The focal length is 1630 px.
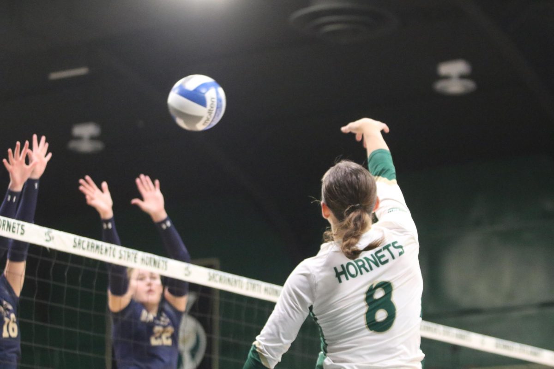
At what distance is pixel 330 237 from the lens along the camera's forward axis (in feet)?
18.2

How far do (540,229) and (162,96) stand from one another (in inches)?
235

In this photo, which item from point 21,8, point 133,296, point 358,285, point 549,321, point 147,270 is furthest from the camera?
point 549,321

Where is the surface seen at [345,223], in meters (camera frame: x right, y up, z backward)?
(0.22, -0.13, -5.29)

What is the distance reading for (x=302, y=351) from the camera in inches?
996

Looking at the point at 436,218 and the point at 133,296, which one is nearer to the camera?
the point at 133,296

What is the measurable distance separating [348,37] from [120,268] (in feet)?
16.0

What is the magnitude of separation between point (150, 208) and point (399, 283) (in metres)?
7.05

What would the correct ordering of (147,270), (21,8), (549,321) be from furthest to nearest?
(549,321)
(21,8)
(147,270)

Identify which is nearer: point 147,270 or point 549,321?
point 147,270

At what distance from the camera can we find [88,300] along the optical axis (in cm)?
2926

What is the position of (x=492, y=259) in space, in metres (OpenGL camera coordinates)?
(3.19, -1.12, -24.17)

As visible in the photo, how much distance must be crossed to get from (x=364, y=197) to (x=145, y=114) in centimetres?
1879

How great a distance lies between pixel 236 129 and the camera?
80.8 ft

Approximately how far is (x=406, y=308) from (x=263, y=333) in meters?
0.52

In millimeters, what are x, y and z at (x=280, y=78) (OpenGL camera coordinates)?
(53, 1433, -21981)

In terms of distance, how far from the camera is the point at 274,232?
1102 inches

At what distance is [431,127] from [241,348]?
5099 millimetres

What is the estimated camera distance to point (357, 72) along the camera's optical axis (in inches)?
846

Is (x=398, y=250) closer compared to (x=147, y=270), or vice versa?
(x=398, y=250)

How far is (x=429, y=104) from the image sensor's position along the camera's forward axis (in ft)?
75.0

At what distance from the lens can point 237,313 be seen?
26.2m

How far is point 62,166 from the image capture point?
27372mm
